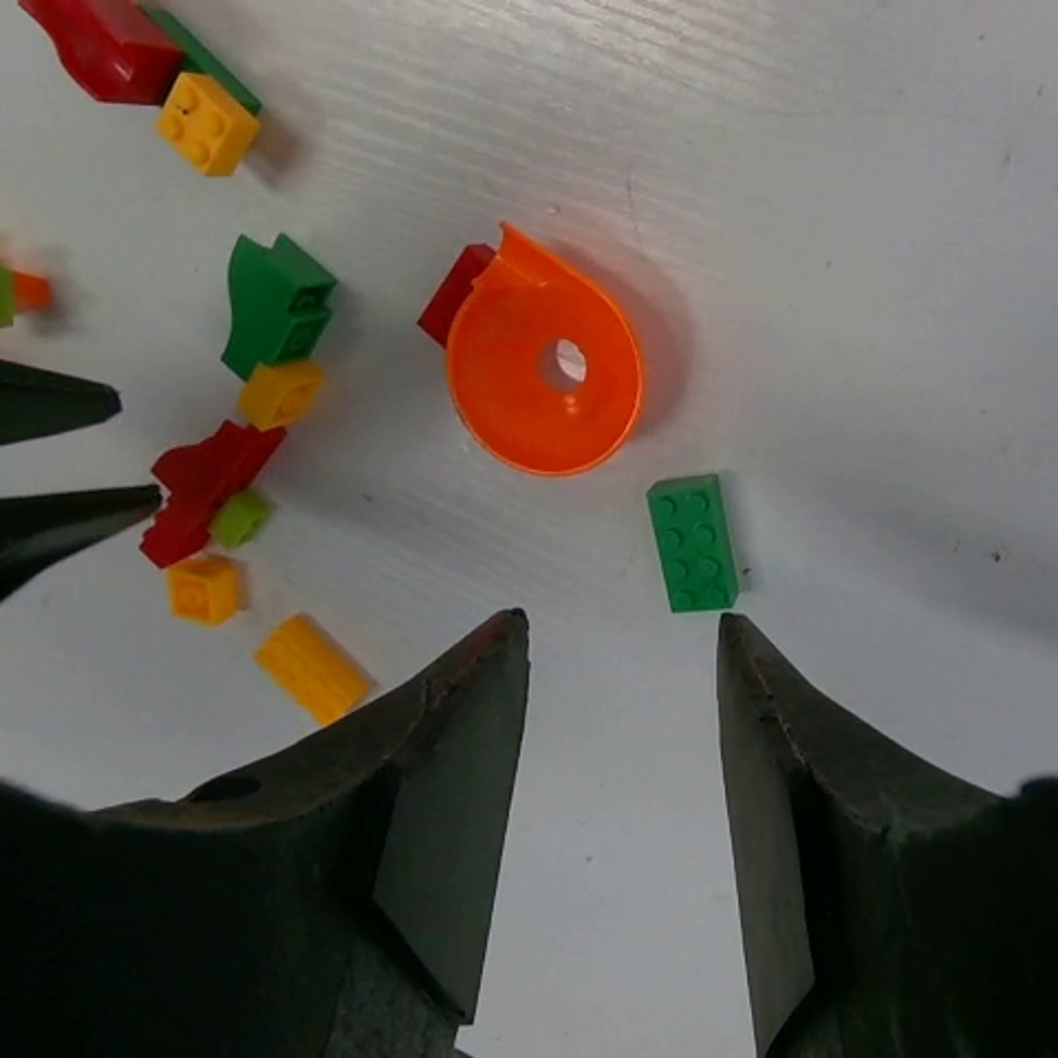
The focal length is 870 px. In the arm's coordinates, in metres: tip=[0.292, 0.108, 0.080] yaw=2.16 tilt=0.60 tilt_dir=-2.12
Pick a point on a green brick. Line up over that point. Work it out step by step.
Green brick: pixel (688, 512)
Where the gripper would land: (702, 519)
Gap right in the image ≈ -0.004 m
Gap up in the image ≈ 0.001 m
Image right, in the arm's axes = (cos(yaw), sin(yaw)) = (cos(2.16), sin(2.16)) = (-0.556, 0.831)
Image up, in the arm's axes = (-sin(yaw), cos(yaw)) = (-0.831, -0.556)
Move = gap right × image right + gap up × image up = -0.004 × (-0.556, 0.831) + 0.001 × (-0.831, -0.556) = (0.001, -0.004) m
New position = tip + move = (0.292, 0.108) + (0.001, -0.004) = (0.293, 0.104) m
Length of the move = √(0.001² + (-0.004)²) = 0.004 m
Lined up to begin with (within 0.02 m)? 0.004 < 0.02, so yes
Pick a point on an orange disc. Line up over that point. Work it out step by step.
Orange disc: pixel (541, 419)
Where the gripper would land: (702, 519)
Gap right in the image ≈ -0.039 m
Gap up in the image ≈ 0.023 m
Image right, in the arm's axes = (cos(yaw), sin(yaw)) = (cos(2.16), sin(2.16)) = (-0.556, 0.831)
Image up, in the arm's axes = (-sin(yaw), cos(yaw)) = (-0.831, -0.556)
Move = gap right × image right + gap up × image up = -0.039 × (-0.556, 0.831) + 0.023 × (-0.831, -0.556) = (0.003, -0.045) m
New position = tip + move = (0.292, 0.108) + (0.003, -0.045) = (0.295, 0.063) m
Length of the move = √(0.003² + (-0.045)²) = 0.045 m
Lined up to begin with (within 0.02 m)? 0.045 ≥ 0.02, so no
